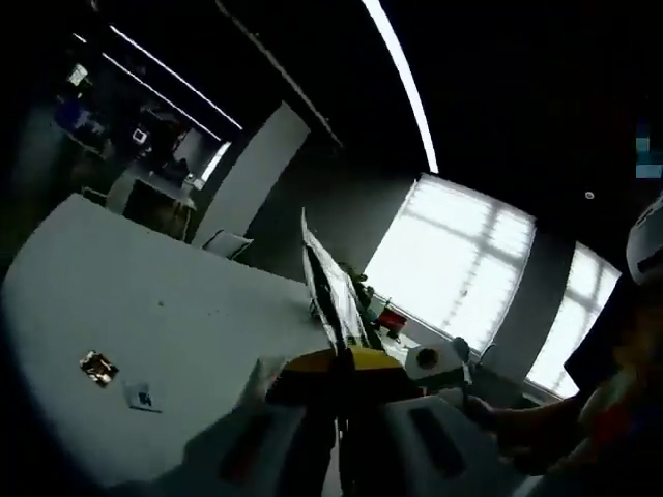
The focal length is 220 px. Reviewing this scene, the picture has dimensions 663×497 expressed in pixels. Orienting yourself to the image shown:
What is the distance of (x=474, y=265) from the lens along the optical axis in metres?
2.181

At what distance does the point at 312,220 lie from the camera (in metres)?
3.348

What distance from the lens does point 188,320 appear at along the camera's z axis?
0.471 m

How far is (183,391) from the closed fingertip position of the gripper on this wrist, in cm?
37.3

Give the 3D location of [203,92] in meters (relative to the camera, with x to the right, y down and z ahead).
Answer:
(-2.831, -3.320, 3.150)

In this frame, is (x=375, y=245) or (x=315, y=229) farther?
(x=315, y=229)

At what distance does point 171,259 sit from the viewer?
70.2cm

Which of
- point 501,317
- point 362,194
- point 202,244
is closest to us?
point 501,317

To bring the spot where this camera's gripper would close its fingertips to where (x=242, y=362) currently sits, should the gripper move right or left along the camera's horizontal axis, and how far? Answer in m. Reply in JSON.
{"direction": "left", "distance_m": 0.231}

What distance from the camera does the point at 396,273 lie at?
8.594 ft

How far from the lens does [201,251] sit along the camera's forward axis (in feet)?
3.379

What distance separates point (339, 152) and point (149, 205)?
131.57 inches

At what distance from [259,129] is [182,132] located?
11.225 ft

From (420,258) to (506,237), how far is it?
45.88 inches

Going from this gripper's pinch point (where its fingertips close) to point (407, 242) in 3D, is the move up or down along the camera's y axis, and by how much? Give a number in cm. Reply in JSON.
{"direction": "up", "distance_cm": 11.0}

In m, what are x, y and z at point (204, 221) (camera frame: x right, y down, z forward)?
(-1.729, -0.349, 2.505)

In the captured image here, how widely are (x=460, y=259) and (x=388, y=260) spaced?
910 mm

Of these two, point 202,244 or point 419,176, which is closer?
point 202,244

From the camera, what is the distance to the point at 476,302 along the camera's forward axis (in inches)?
80.71

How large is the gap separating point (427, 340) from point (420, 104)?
2.376 metres

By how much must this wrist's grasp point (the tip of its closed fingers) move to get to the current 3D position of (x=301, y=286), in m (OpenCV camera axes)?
(-0.262, 0.255, 1.568)

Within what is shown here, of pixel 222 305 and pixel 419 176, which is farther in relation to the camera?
pixel 419 176

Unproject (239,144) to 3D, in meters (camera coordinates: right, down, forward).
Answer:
(-1.356, -1.460, 2.640)

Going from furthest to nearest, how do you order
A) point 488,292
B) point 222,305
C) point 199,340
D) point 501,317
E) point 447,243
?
point 447,243 > point 488,292 > point 501,317 > point 222,305 > point 199,340

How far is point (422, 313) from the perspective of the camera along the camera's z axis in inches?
91.70

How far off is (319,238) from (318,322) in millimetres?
2163

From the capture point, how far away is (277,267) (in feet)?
11.030
